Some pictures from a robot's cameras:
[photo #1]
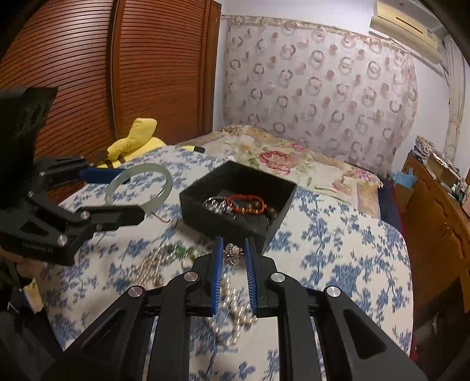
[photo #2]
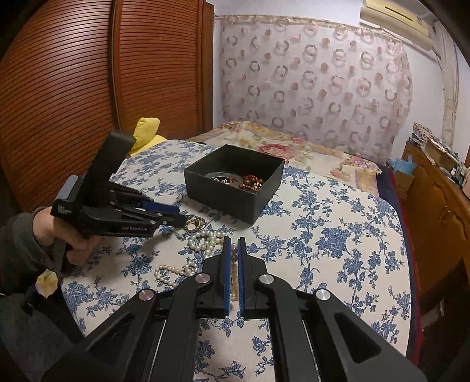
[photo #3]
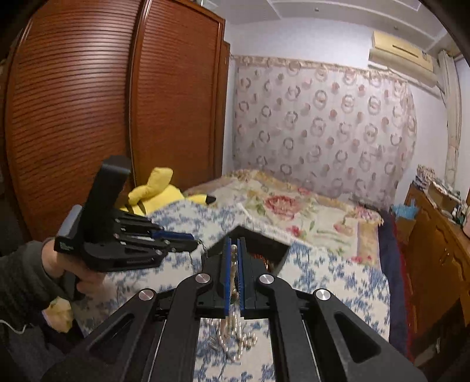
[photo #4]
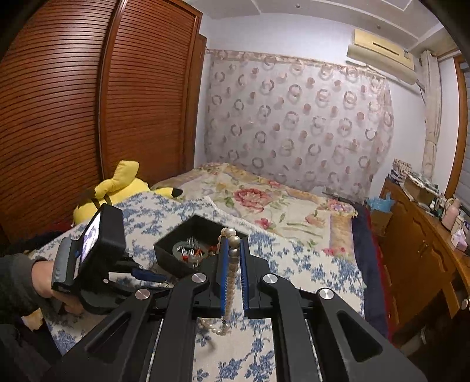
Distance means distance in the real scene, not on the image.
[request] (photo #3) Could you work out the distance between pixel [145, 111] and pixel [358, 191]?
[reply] 219 cm
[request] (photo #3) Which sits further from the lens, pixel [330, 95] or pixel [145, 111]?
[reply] pixel [330, 95]
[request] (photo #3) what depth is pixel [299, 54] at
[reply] 152 cm
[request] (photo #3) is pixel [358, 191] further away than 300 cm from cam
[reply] no
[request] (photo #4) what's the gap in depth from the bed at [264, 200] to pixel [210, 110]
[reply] 95 cm
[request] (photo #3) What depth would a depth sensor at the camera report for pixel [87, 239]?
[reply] 13 cm
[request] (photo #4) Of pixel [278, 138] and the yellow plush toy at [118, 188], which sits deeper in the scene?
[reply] pixel [278, 138]
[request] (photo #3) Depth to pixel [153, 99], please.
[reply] 83 cm
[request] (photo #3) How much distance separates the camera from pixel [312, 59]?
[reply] 146 cm
